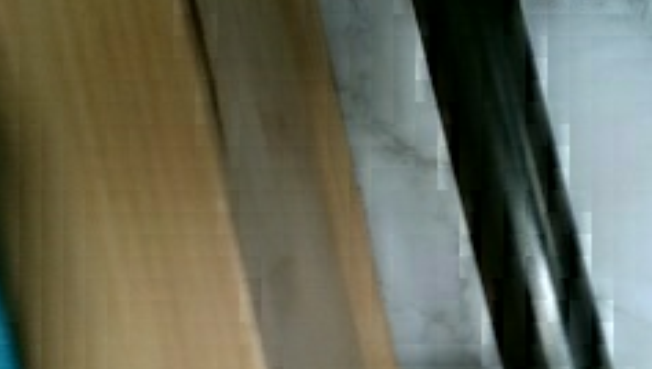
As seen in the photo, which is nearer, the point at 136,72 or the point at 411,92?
the point at 136,72

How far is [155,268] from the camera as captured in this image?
0.129 metres

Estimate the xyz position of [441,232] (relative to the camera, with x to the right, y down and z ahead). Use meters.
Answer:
(0.033, 0.014, 0.240)

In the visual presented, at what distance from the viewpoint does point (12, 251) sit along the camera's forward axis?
13.3 cm

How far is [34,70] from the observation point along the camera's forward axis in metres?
0.131

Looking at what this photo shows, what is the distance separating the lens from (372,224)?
244mm

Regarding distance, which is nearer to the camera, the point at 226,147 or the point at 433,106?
the point at 226,147

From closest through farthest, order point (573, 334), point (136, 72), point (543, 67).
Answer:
point (136, 72)
point (573, 334)
point (543, 67)

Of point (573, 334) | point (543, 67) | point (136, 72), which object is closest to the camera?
point (136, 72)

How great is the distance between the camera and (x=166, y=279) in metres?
0.129

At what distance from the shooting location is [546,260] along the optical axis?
15.9cm

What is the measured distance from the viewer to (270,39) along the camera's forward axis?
18.1cm

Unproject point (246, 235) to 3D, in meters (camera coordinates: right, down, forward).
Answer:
(-0.012, 0.008, 0.134)

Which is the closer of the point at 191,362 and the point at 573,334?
the point at 191,362

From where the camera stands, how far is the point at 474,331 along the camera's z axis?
0.239 metres

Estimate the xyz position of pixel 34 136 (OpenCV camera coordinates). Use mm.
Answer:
(-43, -7, 131)

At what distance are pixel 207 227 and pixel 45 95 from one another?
0.103ft

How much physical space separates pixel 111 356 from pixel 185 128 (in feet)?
0.117

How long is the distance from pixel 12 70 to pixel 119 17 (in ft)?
0.060

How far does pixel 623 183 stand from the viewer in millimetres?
228

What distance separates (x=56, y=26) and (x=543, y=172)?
89 mm

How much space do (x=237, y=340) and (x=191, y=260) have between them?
14mm
